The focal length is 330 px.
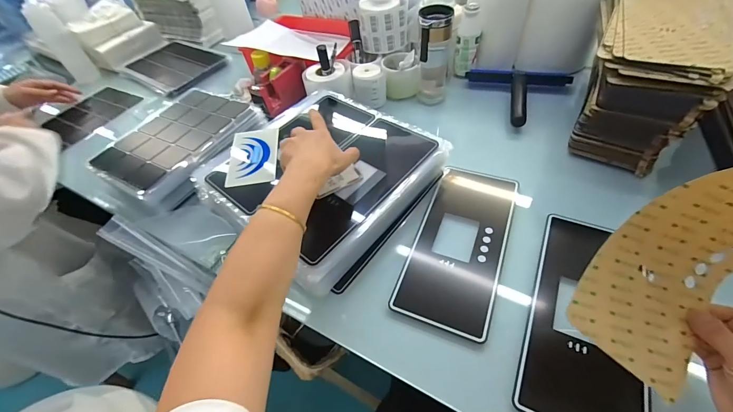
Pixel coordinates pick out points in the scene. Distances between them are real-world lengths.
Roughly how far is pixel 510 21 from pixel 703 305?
63.9 centimetres

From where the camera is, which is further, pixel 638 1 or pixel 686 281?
pixel 638 1

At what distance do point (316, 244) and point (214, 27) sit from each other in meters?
0.87

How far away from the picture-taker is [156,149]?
0.61m

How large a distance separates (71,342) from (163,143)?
66.8 cm

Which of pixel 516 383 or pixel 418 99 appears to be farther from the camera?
pixel 418 99

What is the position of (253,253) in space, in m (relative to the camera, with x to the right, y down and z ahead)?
(-0.109, 0.046, 0.321)

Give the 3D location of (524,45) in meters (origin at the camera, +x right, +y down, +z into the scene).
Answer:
(0.361, -0.367, 0.761)

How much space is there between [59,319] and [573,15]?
134.0cm

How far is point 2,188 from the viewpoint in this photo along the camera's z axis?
0.56 m

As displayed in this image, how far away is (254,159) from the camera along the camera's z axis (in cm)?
56.1

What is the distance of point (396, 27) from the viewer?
71.3cm

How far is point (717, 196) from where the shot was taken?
0.988 ft

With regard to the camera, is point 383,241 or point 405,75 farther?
point 405,75

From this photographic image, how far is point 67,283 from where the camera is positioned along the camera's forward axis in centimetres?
75.0

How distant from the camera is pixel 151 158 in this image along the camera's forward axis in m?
0.59

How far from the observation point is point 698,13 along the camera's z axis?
0.51m

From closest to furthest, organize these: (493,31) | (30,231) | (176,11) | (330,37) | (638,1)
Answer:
1. (638,1)
2. (30,231)
3. (493,31)
4. (330,37)
5. (176,11)

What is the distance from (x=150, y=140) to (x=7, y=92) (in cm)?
51.2

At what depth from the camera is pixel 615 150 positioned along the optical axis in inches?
22.17

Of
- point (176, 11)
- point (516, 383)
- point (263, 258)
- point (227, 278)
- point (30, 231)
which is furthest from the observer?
point (176, 11)

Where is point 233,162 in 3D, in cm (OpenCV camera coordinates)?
(-22.0, -7.2, 55.1)

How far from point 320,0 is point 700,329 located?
0.96 m
